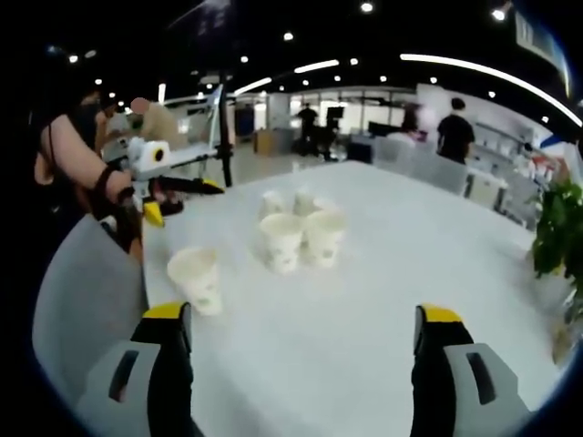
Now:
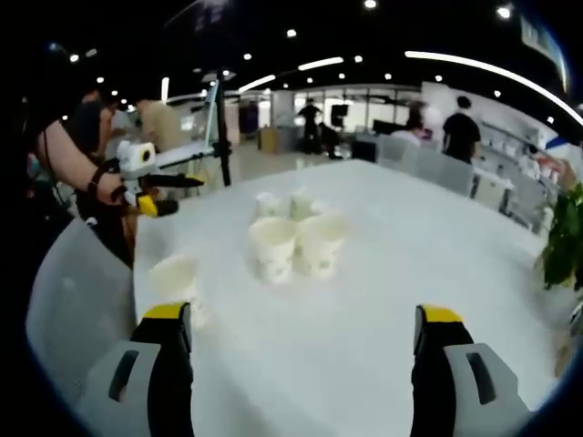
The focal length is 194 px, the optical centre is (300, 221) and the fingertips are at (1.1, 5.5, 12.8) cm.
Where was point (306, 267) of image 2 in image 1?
[312, 257]
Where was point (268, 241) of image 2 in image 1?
[277, 233]
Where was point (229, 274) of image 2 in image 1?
[239, 266]
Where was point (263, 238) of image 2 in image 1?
[272, 230]
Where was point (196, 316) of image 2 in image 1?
[211, 303]
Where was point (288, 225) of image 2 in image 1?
[294, 219]
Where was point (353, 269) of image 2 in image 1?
[354, 261]
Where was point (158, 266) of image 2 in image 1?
[173, 257]
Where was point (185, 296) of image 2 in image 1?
[201, 284]
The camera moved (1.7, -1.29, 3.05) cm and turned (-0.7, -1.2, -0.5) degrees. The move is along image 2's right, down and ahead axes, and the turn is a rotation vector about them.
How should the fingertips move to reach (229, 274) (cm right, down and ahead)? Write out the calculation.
In image 1: (239, 266)
Lens distortion: too large to triangulate
Estimated depth ≈ 31.1 cm
Right of the camera ≈ -12.5 cm
Down from the camera ≈ 9.3 cm
Offset = (right, down, depth) − fingertips = (-12.5, 9.3, 31.1) − (1.1, 5.5, 12.8) = (-13.6, 3.8, 18.3) cm
Between the fingers? no
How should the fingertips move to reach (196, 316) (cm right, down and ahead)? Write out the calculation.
In image 1: (211, 303)
Lens distortion: too large to triangulate
Estimated depth ≈ 21.6 cm
Right of the camera ≈ -14.5 cm
Down from the camera ≈ 13.2 cm
Offset = (right, down, depth) − fingertips = (-14.5, 13.2, 21.6) − (1.1, 5.5, 12.8) = (-15.6, 7.7, 8.8) cm
Between the fingers? no
